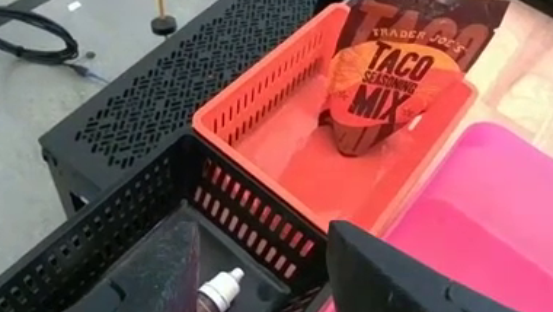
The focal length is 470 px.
pre-approach end effector alignment for the small bottle at (220, 289) (cm; use signs: + is right and up) = [-0.8, -9.5]
the taco mix packet at (418, 31) L-R distance from jaws (cm; positive means right) = 9.6
side offset from the jaws to the black perforated bin at (188, 185) (cm; positive means right) = -2.7
Cam view up-or-down from the tool axis for the taco mix packet at (418, 31) = up
